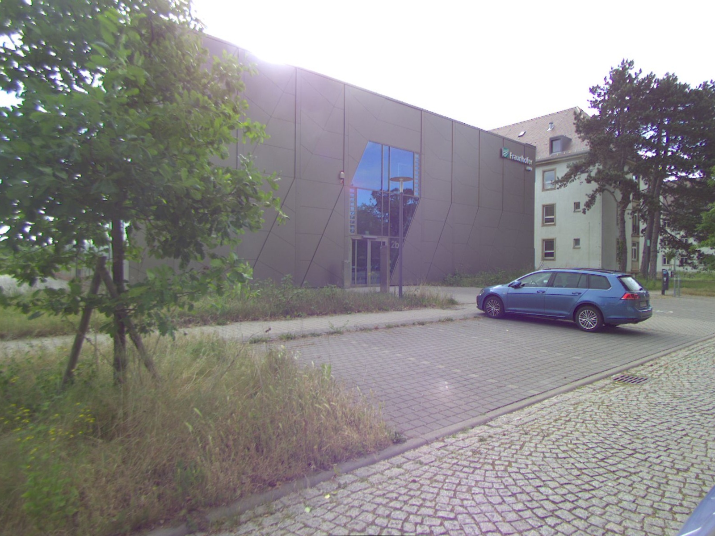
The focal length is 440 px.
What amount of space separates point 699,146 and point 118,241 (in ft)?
133

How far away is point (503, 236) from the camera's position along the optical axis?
3027cm

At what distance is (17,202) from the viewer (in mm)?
3740

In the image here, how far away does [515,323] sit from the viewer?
37.4 feet

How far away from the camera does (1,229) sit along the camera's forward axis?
461cm

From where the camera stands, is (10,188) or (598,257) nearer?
(10,188)

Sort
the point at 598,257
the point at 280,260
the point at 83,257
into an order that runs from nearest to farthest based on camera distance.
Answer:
the point at 83,257 < the point at 280,260 < the point at 598,257

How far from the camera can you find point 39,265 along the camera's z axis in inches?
212

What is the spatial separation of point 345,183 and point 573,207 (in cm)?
2990

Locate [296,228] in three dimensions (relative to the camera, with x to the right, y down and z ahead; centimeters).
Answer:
(-272, -172, 2028)

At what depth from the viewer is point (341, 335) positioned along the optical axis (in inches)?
362

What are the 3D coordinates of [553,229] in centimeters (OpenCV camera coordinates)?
(1990, -374, 4407)

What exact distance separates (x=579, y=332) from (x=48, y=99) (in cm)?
1042

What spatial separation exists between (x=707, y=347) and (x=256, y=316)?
971 cm

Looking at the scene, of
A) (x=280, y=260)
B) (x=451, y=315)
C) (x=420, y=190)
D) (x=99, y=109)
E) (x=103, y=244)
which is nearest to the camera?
(x=99, y=109)

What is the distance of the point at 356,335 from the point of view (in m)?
9.30

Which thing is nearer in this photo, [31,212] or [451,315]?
[31,212]

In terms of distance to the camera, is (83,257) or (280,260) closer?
(83,257)

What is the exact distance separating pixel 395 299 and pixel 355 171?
9930mm

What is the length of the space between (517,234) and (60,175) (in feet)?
103

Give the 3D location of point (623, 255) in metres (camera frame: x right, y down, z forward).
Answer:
(22.44, -0.99, 36.54)

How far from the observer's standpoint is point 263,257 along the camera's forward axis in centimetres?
1930

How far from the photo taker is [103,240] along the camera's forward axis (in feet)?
16.9
